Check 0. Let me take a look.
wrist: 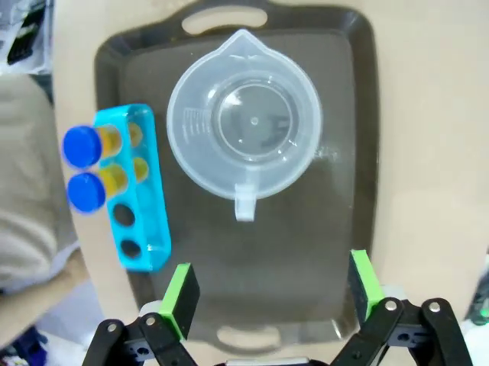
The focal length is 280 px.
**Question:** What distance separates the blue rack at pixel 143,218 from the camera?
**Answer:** approximately 26 cm

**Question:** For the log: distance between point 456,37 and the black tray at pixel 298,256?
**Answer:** approximately 33 cm

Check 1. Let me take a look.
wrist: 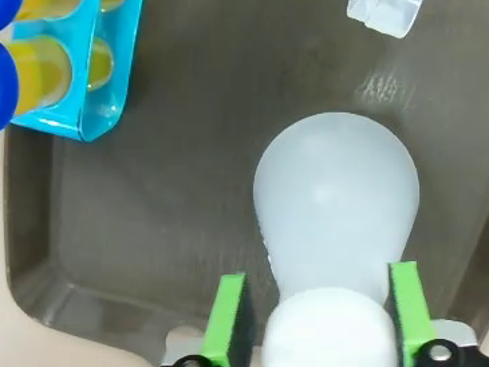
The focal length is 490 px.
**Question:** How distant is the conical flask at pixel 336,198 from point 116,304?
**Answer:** approximately 18 cm

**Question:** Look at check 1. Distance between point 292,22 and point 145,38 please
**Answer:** approximately 8 cm

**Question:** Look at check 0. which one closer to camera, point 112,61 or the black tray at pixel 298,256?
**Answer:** point 112,61

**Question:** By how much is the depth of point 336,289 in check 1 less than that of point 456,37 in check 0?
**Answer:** 10 cm

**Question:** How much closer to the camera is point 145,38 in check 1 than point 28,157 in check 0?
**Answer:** 7 cm

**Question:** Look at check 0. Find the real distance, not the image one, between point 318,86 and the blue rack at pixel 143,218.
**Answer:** approximately 22 cm

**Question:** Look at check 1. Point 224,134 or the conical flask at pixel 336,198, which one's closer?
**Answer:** the conical flask at pixel 336,198

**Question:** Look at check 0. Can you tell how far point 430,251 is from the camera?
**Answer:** approximately 30 cm

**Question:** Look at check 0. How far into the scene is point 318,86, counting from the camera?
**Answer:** approximately 26 cm

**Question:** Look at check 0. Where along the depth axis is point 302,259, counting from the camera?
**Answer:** approximately 31 cm

